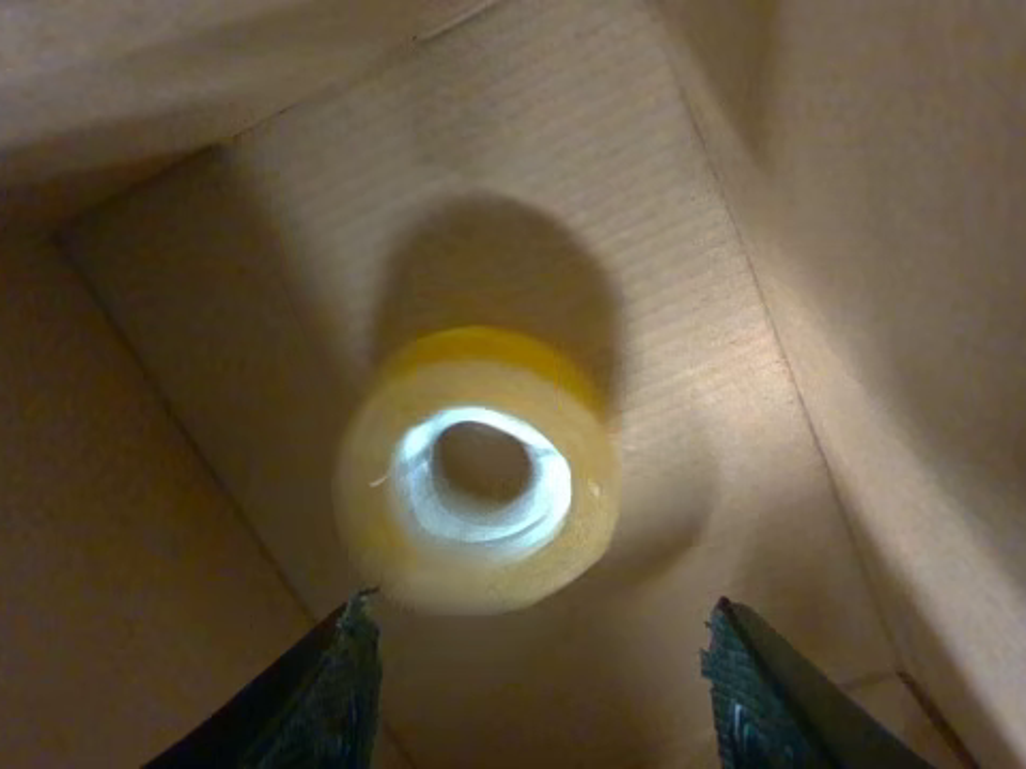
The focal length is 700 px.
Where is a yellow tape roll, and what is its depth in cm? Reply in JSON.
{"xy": [471, 543], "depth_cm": 15.4}
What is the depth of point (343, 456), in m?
0.153
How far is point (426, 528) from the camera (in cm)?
15.3
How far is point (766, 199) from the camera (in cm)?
12.0
